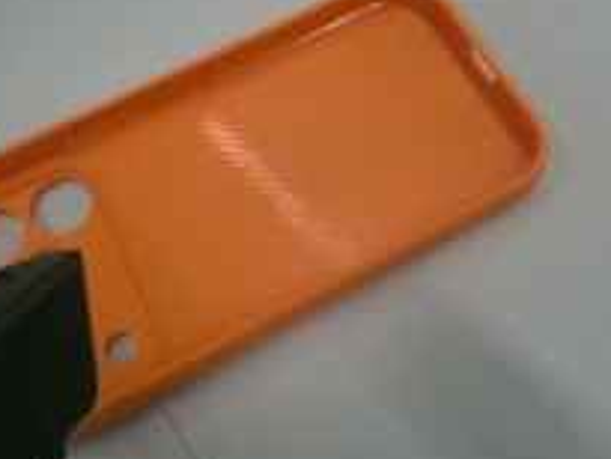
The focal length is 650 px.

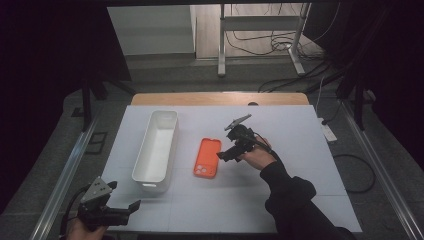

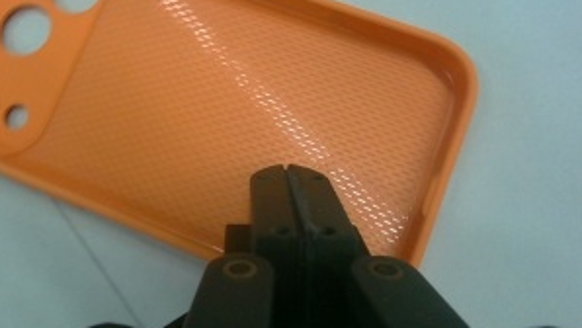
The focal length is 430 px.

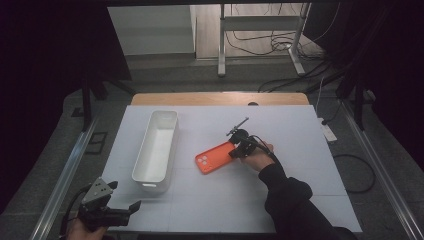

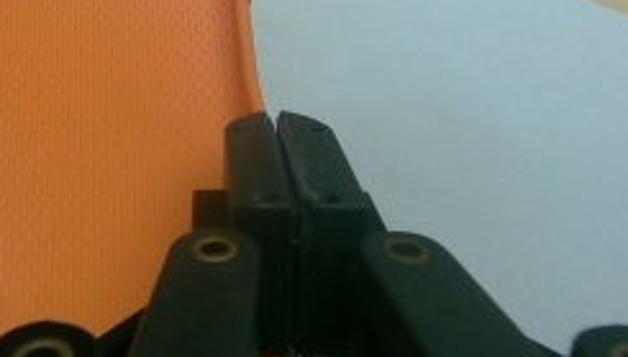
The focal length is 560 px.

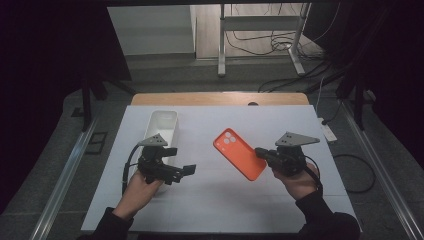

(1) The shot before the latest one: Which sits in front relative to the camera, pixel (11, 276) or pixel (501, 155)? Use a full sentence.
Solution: Of pixel (11, 276) and pixel (501, 155), the one in front from the camera's view is pixel (11, 276).
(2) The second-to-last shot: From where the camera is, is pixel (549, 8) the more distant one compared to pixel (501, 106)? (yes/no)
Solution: Yes
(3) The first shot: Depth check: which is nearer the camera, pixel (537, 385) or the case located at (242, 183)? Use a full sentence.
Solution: Measured from the camera, the closer of pixel (537, 385) and the case located at (242, 183) is pixel (537, 385).
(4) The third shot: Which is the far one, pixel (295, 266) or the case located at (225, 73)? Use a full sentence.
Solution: When pixel (295, 266) and the case located at (225, 73) are compared by camera distance, the farther is the case located at (225, 73).
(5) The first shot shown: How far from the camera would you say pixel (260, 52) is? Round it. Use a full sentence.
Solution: From where the picture was taken, pixel (260, 52) is about 19 cm away.
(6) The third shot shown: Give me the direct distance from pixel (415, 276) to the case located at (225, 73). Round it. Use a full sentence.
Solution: From pixel (415, 276) to the case located at (225, 73) it is 8 cm.
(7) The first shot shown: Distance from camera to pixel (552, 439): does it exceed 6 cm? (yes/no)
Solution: Yes
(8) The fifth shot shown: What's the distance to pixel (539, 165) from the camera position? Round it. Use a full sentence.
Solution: The estimated depth of pixel (539, 165) from the camera is 31 cm.
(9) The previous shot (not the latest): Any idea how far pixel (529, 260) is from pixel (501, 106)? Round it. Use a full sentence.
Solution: The estimated distance from pixel (501, 106) to pixel (529, 260) is 10 cm.
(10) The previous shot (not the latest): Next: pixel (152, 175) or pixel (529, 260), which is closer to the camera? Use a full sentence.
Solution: Between pixel (152, 175) and pixel (529, 260), the one more in the foreground is pixel (152, 175).
